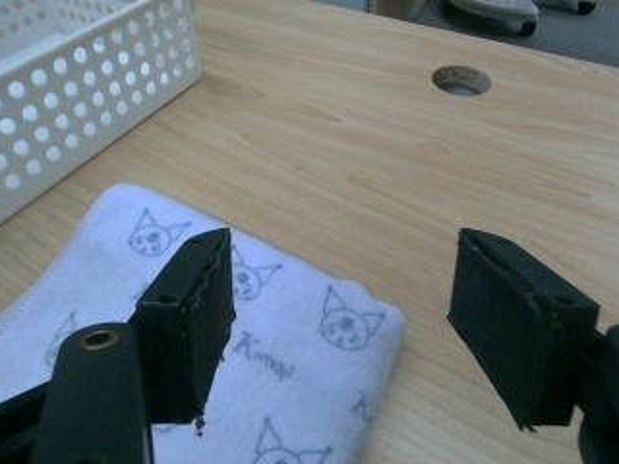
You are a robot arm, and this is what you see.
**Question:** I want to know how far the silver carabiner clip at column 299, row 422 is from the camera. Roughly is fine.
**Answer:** not found

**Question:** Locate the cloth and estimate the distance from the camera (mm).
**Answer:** column 285, row 377, 166 millimeters

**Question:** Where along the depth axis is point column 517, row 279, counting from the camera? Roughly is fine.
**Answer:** 79 millimeters

